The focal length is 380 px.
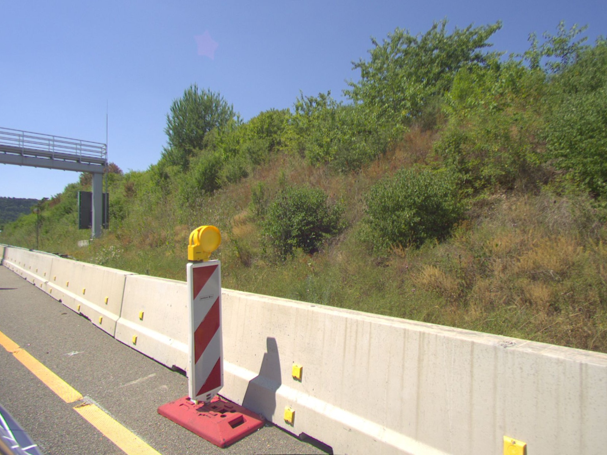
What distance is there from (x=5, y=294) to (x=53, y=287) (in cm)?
191

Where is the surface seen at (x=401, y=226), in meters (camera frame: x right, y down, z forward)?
(2.09, -0.02, 8.06)

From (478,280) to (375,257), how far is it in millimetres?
2157

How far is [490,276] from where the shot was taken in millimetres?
6643

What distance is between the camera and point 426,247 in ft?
26.7

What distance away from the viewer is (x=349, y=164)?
1428 cm

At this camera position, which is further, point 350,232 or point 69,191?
point 69,191

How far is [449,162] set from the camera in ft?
31.1

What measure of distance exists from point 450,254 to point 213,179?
55.2 ft

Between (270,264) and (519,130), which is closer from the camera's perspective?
(519,130)

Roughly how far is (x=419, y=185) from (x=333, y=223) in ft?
8.81

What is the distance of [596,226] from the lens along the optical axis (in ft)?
21.5

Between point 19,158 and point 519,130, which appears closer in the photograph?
point 519,130

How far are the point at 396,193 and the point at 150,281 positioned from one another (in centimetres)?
685

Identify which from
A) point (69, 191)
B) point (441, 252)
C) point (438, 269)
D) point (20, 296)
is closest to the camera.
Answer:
point (438, 269)

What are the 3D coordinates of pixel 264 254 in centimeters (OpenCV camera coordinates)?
(-109, 76, 1073)

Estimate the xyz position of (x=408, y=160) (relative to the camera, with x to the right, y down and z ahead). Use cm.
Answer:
(329, -205, 1192)

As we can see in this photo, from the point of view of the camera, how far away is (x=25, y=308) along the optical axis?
7788mm

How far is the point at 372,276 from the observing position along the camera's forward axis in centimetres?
726

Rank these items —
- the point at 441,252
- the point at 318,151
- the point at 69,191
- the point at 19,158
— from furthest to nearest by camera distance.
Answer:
the point at 69,191, the point at 19,158, the point at 318,151, the point at 441,252

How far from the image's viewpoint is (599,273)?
5349mm

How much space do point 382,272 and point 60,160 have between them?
23763 millimetres

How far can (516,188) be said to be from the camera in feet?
29.2
